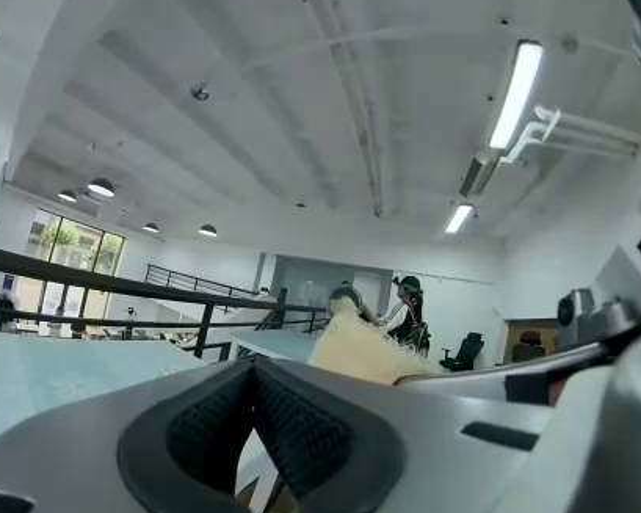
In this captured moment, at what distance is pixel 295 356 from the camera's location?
1572mm

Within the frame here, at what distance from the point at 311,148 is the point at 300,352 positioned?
3.347 metres

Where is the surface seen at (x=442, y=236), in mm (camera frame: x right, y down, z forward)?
(2890, -452, 5590)

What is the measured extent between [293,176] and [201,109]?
2.394m

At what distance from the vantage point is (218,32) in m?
1.707

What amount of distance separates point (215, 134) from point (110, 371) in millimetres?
4046

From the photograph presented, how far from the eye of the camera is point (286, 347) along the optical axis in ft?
5.751

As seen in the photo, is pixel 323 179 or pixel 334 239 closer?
pixel 323 179

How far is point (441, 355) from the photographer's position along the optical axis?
5031mm

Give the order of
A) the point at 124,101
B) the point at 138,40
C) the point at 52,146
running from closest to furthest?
the point at 138,40 → the point at 124,101 → the point at 52,146

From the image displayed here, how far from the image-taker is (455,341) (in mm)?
5041

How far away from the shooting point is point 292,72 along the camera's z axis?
2.350m

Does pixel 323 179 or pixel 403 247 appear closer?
pixel 323 179

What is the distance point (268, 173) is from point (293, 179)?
570 mm

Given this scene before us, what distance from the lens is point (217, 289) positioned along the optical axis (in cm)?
613.6

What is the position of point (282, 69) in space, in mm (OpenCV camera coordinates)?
(-311, -2175, 2306)

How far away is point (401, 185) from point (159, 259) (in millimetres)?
6900

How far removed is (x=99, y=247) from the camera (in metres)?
4.935

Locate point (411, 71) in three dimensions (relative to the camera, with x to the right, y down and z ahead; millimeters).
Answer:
(1059, -1867, 2122)

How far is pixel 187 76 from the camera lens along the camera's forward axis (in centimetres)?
228.2

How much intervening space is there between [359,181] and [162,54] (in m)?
4.000

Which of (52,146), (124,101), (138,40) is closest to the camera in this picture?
(138,40)
